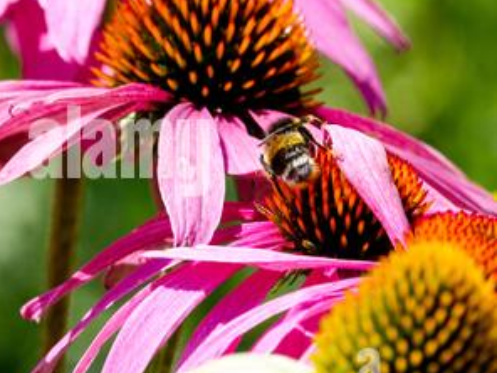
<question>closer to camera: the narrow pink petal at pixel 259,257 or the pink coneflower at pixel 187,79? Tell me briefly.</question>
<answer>The nearer one is the narrow pink petal.</answer>
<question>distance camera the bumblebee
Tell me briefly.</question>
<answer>Around 16.7 inches.</answer>
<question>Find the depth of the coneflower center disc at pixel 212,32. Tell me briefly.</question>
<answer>About 18.4 inches from the camera.</answer>
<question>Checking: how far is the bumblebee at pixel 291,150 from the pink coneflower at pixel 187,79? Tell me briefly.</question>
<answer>Around 1.8 inches, point to point.</answer>
